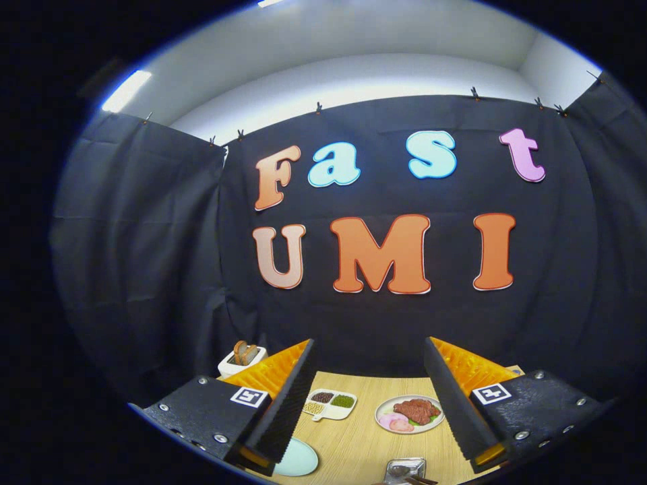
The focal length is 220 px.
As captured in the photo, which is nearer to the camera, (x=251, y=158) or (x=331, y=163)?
(x=331, y=163)

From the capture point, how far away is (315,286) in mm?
911

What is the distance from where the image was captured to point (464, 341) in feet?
2.04

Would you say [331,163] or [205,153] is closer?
[331,163]

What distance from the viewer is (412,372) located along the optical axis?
0.69 m

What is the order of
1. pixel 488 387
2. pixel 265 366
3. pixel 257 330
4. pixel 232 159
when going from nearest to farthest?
pixel 488 387 < pixel 265 366 < pixel 257 330 < pixel 232 159

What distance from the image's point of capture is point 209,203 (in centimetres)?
118.2

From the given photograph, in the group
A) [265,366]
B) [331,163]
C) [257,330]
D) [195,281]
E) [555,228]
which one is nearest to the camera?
[265,366]

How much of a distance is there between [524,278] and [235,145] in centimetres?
175.8

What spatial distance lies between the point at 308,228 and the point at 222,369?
0.71m

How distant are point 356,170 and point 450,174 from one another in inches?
14.87

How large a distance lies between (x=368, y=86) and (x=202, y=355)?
1.92m

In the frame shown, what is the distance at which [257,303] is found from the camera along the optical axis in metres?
1.09

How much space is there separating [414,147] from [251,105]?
1304mm

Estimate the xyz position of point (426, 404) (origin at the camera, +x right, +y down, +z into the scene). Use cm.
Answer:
(25.9, 53.9, 41.3)

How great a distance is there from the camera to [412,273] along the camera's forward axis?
2.398 ft

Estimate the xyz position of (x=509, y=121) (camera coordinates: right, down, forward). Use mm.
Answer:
(782, -664, 572)

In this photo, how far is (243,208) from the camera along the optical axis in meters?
1.15

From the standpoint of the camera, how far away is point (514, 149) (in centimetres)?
57.2

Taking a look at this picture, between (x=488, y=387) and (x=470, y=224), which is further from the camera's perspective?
(x=470, y=224)

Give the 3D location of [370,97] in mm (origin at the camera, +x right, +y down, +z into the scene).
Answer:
(190, -892, 914)

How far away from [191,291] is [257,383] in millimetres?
1158

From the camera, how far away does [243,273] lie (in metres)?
1.13
